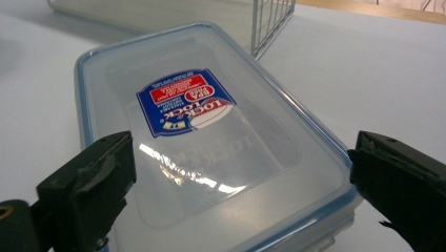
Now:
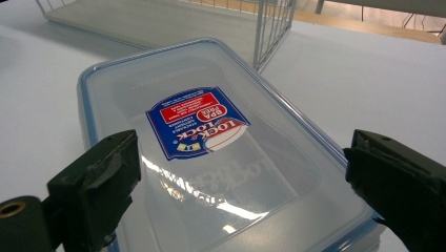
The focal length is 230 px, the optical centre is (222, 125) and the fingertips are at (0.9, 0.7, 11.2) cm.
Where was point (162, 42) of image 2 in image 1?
[160, 28]
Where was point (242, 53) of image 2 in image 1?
[240, 37]
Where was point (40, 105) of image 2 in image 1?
[44, 92]
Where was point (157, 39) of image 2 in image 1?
[156, 25]
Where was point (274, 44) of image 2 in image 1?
[274, 29]
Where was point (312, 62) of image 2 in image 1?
[314, 46]
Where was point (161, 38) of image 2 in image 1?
[160, 24]
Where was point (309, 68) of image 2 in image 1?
[310, 53]
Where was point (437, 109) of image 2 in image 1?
[439, 93]
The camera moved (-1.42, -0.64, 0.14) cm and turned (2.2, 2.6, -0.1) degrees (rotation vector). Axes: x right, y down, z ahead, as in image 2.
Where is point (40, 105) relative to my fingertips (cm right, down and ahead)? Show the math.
In image 1: (44, 92)
Lens distortion: small
With the camera's turn undone = (44, 92) rotated by (-2.2, -2.6, 0.1) degrees = (28, 100)
Parallax in x = 28 - 40 = -12 px
Pixels from centre = 28 - 222 = -194 px
Depth = (focal length * move right - pixels from centre * move ahead) / parallax = (230 * (-1.42) - (-194) * 0.14) / (-12) = (-326.6 - (-27.16)) / (-12) = -299.44 / (-12) = 25.0 cm
Right of the camera: about -20.1 cm
Down from the camera: about -2.2 cm
Offset = (right, down, depth) - fingertips = (-20.1, -2.2, 25.0) - (0.9, 0.7, 11.2) = (-21.0, -2.9, 13.8) cm
Would closing now pinch that exact spot? no
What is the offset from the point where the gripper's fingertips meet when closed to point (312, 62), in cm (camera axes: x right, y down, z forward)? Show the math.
In image 1: (314, 46)
Lens distortion: small
With the camera's turn undone = (314, 46) rotated by (-2.2, -2.6, 0.1) degrees = (301, 57)
Parallax in x = 301 - 312 = -11 px
Pixels from centre = 301 - 222 = 79 px
Depth = (focal length * move right - pixels from centre * move ahead) / parallax = (230 * (-1.42) - 79 * 0.14) / (-11) = (-326.6 - 11.06) / (-11) = -337.66 / (-11) = 30.7 cm
Right of the camera: about 12.2 cm
Down from the camera: about -8.5 cm
Offset = (right, down, depth) - fingertips = (12.2, -8.5, 30.7) - (0.9, 0.7, 11.2) = (11.3, -9.2, 19.5) cm
Would closing now pinch that exact spot? no
